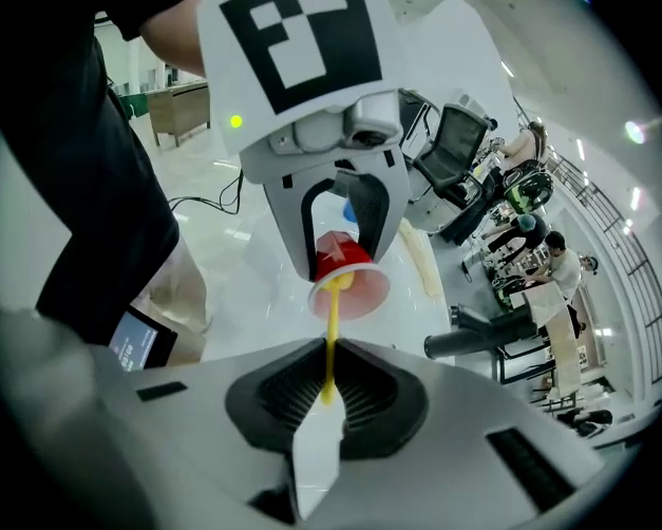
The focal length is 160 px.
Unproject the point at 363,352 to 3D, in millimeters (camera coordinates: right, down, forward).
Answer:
(19, 51, 86)

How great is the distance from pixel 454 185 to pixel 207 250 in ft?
6.18

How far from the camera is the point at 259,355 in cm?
7.3

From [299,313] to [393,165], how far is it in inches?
8.17

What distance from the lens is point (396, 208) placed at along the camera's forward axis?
0.12m

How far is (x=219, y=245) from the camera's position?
950 millimetres

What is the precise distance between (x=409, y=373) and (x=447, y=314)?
32.4 cm

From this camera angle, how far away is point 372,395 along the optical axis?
62 millimetres

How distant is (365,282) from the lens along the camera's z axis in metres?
0.15

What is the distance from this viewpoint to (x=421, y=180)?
80.36 inches

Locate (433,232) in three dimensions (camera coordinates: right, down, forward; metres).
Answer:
(1.025, -0.318, 1.417)

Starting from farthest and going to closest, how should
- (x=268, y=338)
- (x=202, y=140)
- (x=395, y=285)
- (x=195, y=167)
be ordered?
1. (x=202, y=140)
2. (x=195, y=167)
3. (x=395, y=285)
4. (x=268, y=338)

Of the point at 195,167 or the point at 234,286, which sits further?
the point at 195,167

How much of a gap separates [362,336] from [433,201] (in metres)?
2.32

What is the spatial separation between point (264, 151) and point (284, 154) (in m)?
0.01

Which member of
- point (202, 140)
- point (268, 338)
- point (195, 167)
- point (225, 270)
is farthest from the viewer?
point (202, 140)

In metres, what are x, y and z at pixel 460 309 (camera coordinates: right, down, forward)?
(0.143, 0.051, 0.145)

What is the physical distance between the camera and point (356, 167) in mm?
96

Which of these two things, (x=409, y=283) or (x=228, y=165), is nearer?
(x=409, y=283)

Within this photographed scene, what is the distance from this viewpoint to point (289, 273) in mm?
244

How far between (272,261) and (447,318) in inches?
14.14

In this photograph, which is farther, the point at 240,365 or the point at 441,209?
the point at 441,209

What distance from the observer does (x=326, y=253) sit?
0.452 ft
